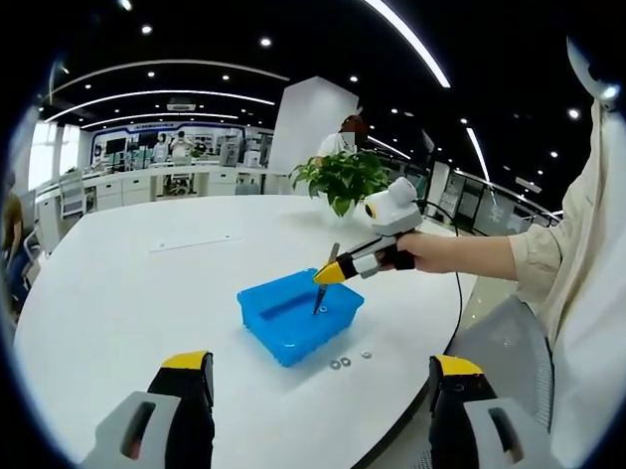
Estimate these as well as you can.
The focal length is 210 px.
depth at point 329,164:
77.8 centimeters
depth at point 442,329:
33.7 centimeters
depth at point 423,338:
31.1 centimeters
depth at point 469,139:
309.1 centimeters
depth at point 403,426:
15.4 centimeters
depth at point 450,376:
6.4 centimeters
